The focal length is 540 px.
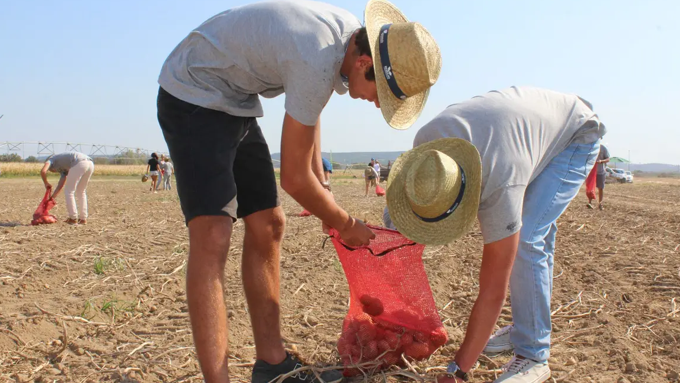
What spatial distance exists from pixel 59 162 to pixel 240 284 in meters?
5.28

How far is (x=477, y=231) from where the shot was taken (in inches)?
281

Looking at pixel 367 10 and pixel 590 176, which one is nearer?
pixel 367 10

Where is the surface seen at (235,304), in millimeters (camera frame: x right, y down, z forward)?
(-708, 768, 3680)

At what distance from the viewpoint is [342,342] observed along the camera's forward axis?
2624 millimetres

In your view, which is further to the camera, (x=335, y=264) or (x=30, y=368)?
(x=335, y=264)

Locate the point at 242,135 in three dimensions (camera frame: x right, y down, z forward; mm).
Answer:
(-405, -233, 2252)

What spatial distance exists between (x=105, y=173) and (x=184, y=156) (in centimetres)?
4322

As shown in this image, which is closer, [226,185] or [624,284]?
[226,185]

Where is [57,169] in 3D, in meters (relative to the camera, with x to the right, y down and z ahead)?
(-4.26, -0.34, 8.18)

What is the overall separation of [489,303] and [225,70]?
139 centimetres

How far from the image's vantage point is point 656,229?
7745 mm

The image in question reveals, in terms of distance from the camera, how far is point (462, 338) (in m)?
3.04

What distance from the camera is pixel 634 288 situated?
13.5 ft

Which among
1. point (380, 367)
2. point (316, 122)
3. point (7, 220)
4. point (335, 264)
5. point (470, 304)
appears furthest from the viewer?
point (7, 220)

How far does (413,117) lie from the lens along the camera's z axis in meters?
2.21

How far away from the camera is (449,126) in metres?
2.27

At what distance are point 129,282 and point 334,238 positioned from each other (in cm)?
235

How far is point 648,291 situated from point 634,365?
1658 millimetres

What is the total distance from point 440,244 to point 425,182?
238mm

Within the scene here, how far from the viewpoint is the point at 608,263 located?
5.03 m

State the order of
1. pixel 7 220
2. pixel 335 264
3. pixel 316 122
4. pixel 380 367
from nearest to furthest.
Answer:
pixel 316 122 → pixel 380 367 → pixel 335 264 → pixel 7 220

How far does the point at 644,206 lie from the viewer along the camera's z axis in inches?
505
